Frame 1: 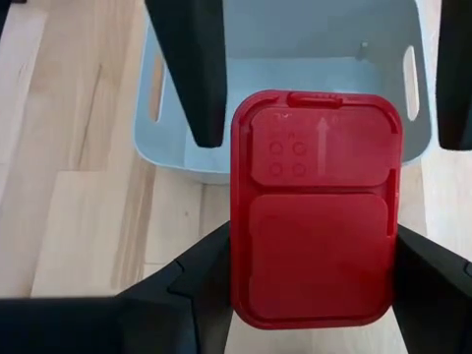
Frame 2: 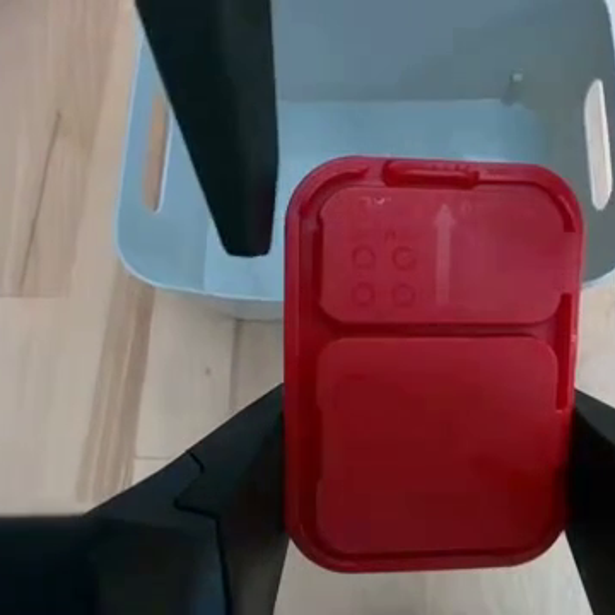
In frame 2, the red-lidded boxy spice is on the right.
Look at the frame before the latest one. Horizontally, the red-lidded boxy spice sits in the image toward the right.
